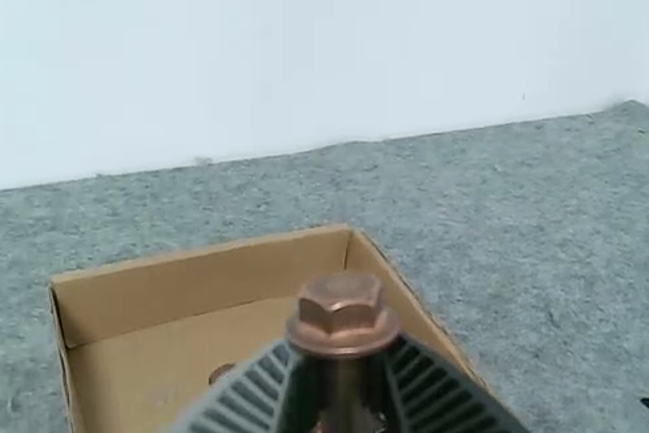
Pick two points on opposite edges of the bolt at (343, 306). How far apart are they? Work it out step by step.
Physical size ≈ 1.7 cm
Opposite edges: (343, 272), (343, 356)
Apparent size = 356 - 272 = 84 px
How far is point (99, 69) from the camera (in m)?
0.367
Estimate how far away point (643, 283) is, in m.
0.424
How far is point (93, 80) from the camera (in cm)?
36.9
